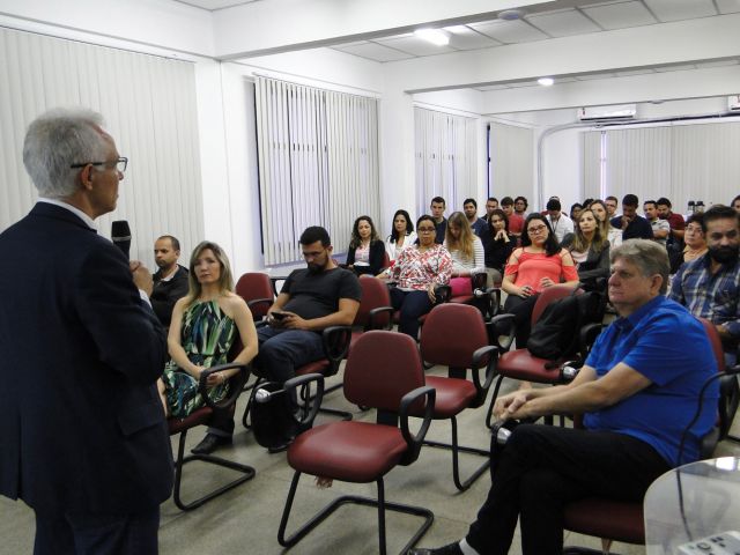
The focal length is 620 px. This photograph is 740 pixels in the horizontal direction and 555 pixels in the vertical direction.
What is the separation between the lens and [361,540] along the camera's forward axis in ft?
8.61

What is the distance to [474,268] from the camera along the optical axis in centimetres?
600

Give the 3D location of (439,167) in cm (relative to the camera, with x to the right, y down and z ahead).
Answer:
(107, -169, 950)

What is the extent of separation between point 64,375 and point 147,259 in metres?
3.79

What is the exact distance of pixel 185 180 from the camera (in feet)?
17.6

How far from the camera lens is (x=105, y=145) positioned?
146 cm

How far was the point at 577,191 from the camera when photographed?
13.8 meters

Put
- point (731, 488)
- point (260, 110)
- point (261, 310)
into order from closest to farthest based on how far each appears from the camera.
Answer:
1. point (731, 488)
2. point (261, 310)
3. point (260, 110)

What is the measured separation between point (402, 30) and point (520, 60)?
2770mm

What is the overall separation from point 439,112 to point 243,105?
13.6 ft

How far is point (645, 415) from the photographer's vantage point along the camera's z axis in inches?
80.3

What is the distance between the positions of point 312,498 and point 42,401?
6.02ft

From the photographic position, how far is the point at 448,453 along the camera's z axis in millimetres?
3455

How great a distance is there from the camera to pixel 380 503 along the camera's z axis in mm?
2404

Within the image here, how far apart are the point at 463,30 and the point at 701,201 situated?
825 centimetres

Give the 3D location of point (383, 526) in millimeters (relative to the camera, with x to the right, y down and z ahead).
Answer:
(51, 965, 2406)

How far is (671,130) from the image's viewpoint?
41.6ft

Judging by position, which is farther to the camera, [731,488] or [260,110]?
[260,110]

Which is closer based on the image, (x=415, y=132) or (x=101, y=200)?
(x=101, y=200)

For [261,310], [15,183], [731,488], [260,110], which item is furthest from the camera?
[260,110]

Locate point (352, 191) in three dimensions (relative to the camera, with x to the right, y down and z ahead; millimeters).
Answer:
(-215, -1036, 7473)

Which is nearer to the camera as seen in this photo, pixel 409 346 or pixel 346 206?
pixel 409 346

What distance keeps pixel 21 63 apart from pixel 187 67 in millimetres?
1468
